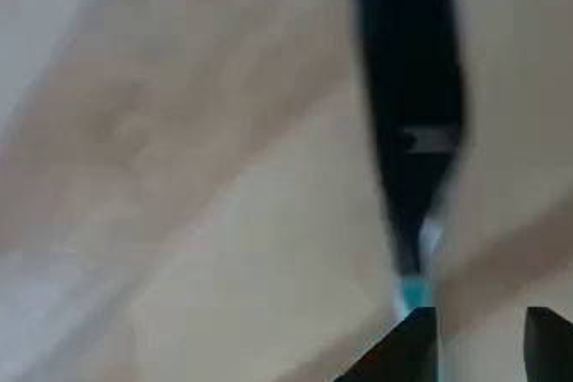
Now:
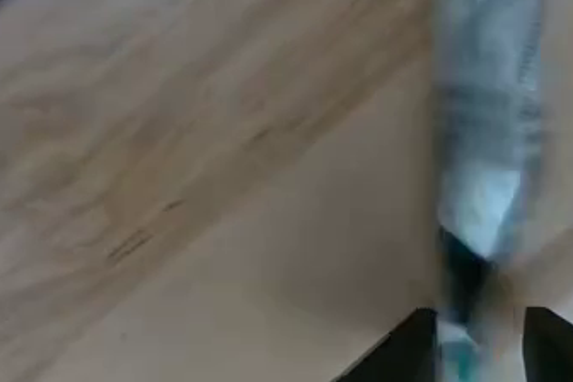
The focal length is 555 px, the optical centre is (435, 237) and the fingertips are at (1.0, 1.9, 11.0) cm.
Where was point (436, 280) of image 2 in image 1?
[391, 258]
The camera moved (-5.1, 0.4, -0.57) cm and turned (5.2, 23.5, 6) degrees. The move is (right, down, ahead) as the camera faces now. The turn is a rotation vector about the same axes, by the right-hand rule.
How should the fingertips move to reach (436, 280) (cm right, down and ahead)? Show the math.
Match in image 1: (391, 258)
Lens distortion: small
Corrected for the turn = (391, 258) rotated by (-5.2, -23.5, -6) degrees = (144, 334)
Parallax in x = 144 - 436 = -292 px
Pixels from centre = 144 - 435 = -291 px
Depth = (focal length * move right - pixels from centre * move ahead) / parallax = (555 * (-5.1) - (-291) * (-0.57)) / (-292) = (-2830.5 - 165.87) / (-292) = -2996.37 / (-292) = 10.3 cm
Right of the camera = (x - centre x) * depth / focal length = (436 - 435) * 10.3 / 555 = 0.0 cm
Down from the camera = (y - centre y) * depth / focal length = (280 - 237) * 10.3 / 555 = 0.8 cm
From the fingertips = (right, down, depth) - fingertips = (0.0, 0.8, 10.3) - (1.0, 1.9, 11.0) = (-1.0, -1.1, -0.7) cm
Would the fingertips close on that exact spot? maybe
